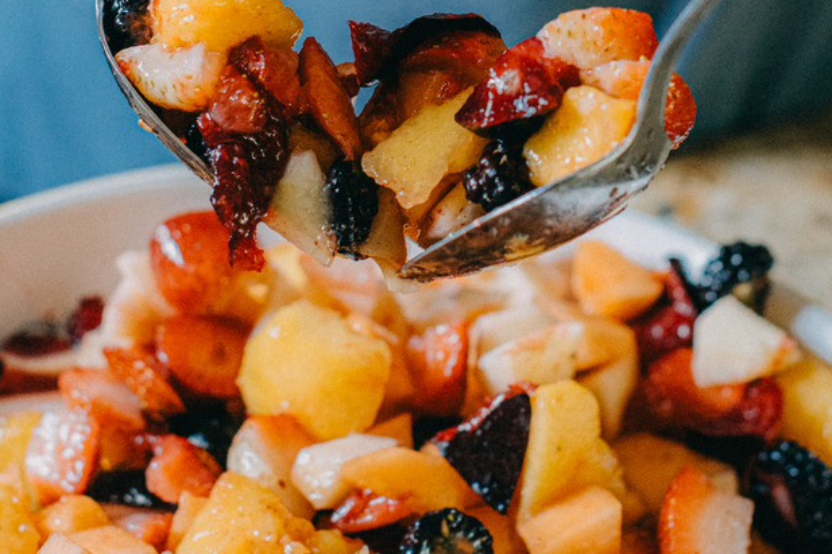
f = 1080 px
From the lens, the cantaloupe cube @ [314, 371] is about 9.6 in away.
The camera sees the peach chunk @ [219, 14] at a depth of 7.7 in.
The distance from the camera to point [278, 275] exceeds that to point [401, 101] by 2.8 in.
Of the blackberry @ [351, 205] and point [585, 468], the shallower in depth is the blackberry @ [351, 205].
